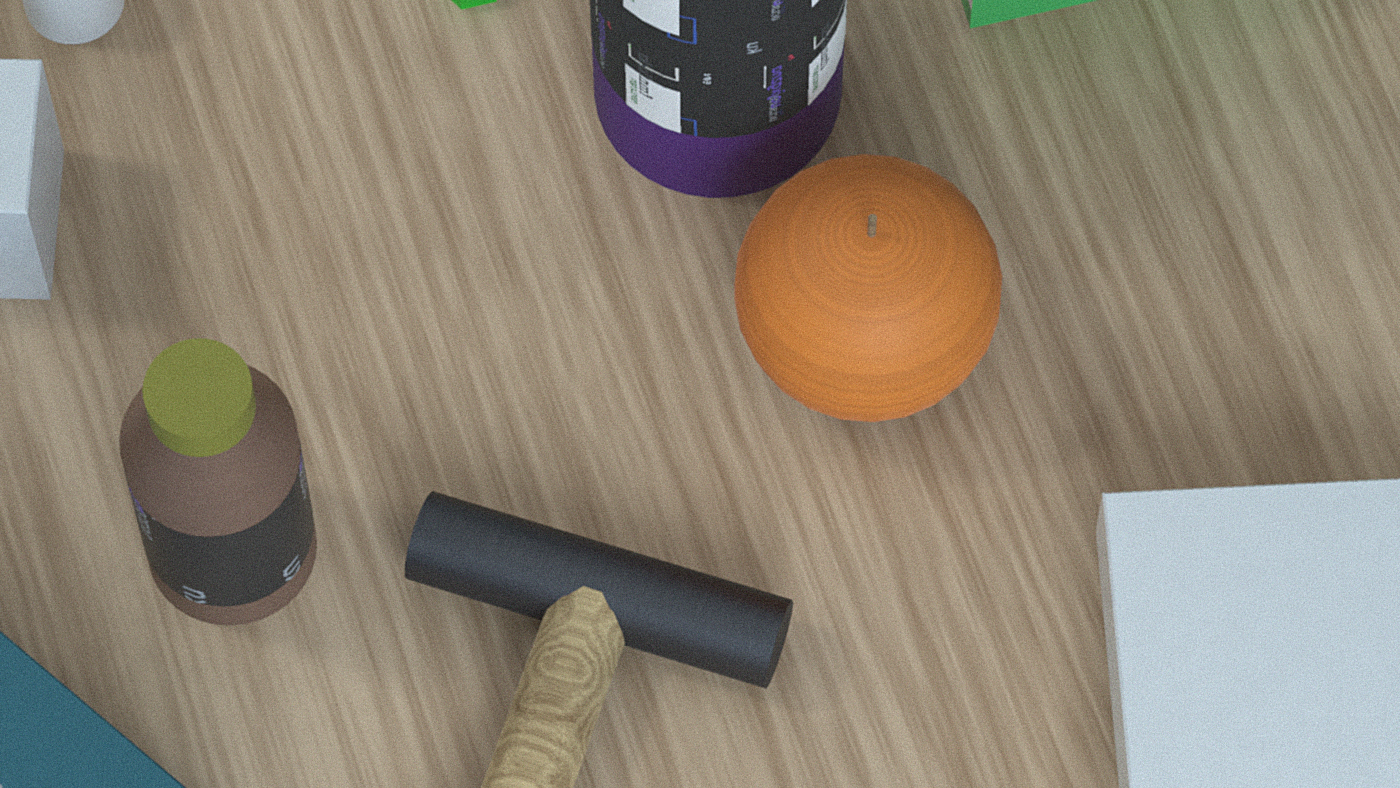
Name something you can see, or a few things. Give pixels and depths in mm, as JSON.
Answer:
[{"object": "hammer", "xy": [585, 623], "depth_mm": 1480}]

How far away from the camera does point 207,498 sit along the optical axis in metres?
1.43

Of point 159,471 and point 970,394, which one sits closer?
point 159,471

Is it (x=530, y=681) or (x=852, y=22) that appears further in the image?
(x=852, y=22)

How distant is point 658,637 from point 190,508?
0.14 m

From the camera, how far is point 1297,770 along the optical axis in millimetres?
1456

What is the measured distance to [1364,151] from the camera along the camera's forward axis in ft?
5.15

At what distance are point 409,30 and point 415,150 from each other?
4.1 cm

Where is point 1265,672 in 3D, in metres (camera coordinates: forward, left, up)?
(1.469, -0.161, -0.079)

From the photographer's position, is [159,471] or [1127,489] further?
[1127,489]

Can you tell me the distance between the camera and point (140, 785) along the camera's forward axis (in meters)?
1.41

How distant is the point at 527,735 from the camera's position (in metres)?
1.47

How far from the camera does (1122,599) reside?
1478mm

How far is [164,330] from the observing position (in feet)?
5.07

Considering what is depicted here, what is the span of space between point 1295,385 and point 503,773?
268 millimetres

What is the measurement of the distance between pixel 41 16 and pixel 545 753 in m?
0.29

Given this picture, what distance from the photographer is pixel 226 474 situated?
1427mm

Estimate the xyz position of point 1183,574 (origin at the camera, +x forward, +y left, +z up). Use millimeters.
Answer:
(1481, -139, -52)
